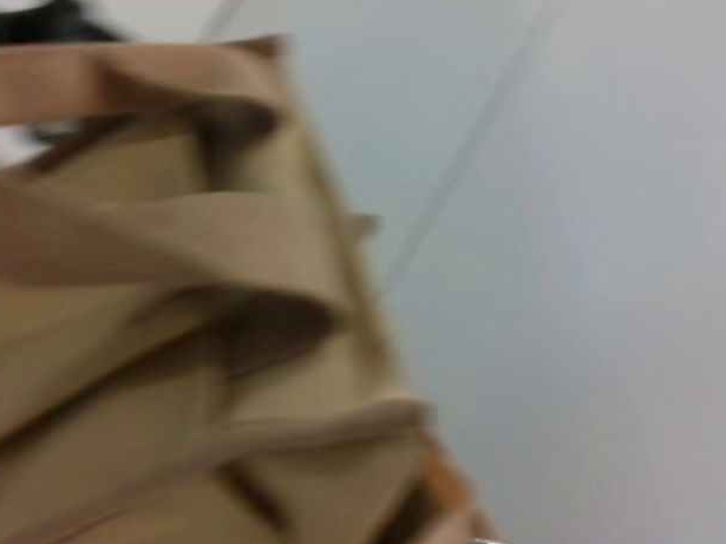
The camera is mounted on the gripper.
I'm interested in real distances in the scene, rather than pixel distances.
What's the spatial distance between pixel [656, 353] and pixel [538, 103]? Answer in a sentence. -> The actual distance between pixel [656, 353] and pixel [538, 103] is close to 23.7 cm.
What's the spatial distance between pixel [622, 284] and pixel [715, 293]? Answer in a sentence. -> The actual distance between pixel [622, 284] and pixel [715, 293] is close to 6.4 cm.
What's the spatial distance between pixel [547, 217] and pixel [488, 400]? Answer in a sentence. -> The actual distance between pixel [547, 217] and pixel [488, 400] is close to 15.7 cm.
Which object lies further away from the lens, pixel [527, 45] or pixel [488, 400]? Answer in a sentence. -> In terms of distance to the camera, between pixel [527, 45] and pixel [488, 400] the larger belongs to pixel [527, 45].
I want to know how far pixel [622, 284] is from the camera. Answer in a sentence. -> The distance between the lens and pixel [622, 284] is 55.0 cm.
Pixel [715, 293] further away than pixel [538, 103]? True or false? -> false
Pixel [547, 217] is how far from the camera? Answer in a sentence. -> The range from the camera to pixel [547, 217] is 58.6 cm.
